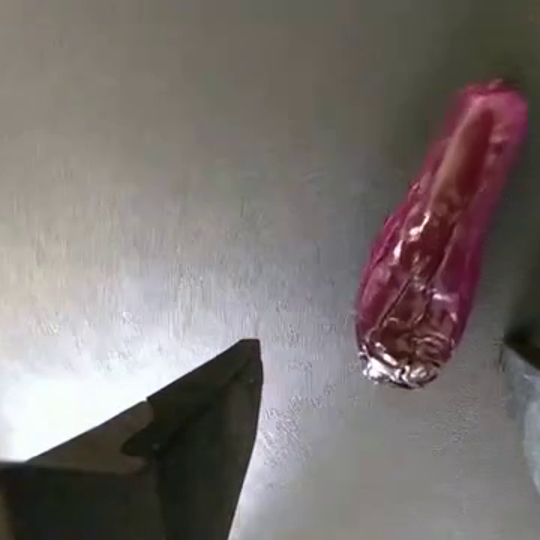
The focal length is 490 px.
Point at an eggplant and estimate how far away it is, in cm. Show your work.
Location: (420, 272)
Opposite edges: (388, 383), (480, 85)
Span in pixels = sqrt((480 - 388)^2 + (383 - 85)^2) = 312 px
Actual span ≈ 5.4 cm
Distance = focal length * actual span / span in pixels = 490 * 5.4 / 312 = 8.5 cm
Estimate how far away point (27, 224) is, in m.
0.118
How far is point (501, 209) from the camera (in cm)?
8.8
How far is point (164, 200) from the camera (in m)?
0.105
